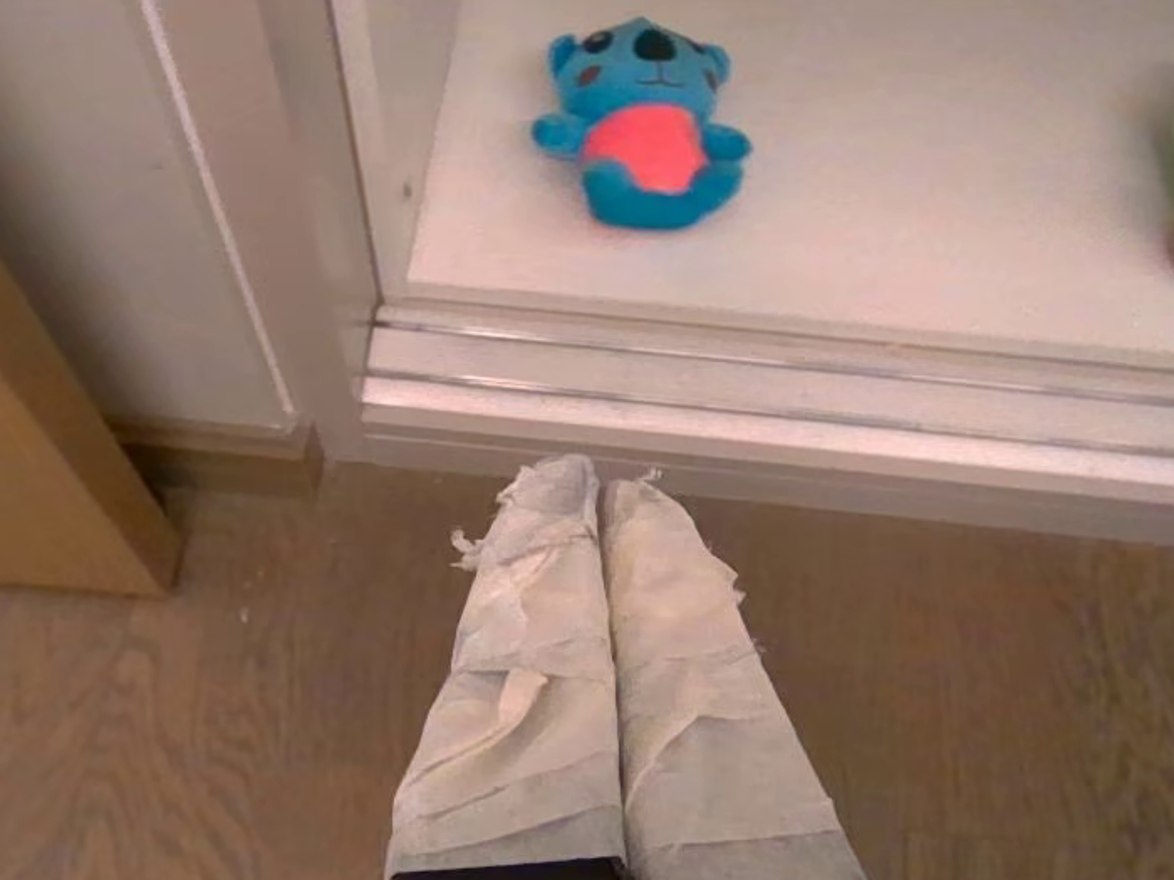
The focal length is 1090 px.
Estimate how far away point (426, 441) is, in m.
0.798
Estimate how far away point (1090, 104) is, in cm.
85.3
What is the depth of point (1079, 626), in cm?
76.6
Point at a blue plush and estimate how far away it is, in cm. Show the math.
Location: (636, 76)
Opposite edges: (614, 27), (661, 228)
Size in pixels = √((661 - 614)² + (228 - 27)²) = 206 px
Real size ≈ 15.3 cm
Distance = focal length · real size / size in pixels = 1090 · 15.3 / 206 = 81.0 cm
